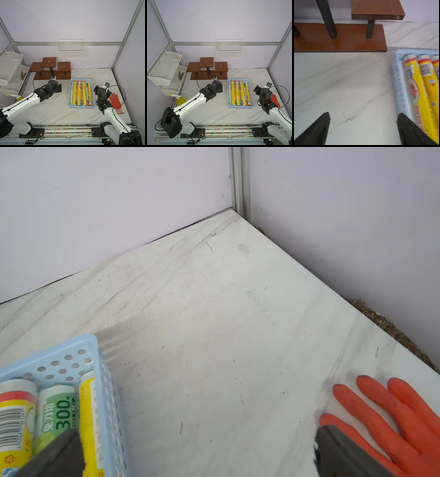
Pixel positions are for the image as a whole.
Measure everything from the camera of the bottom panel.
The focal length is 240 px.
How far must I translate sideways so my jaws align with the green-white roll at x=56, y=408? Roughly is fine.
151 mm to the left
The orange rubber glove at x=420, y=439: nearer than 400 mm to the end effector's fingertips?
yep
Along the approach direction, how far is the green-white roll at x=56, y=408 past the fingertips? Roughly is fine.
roughly 120 mm
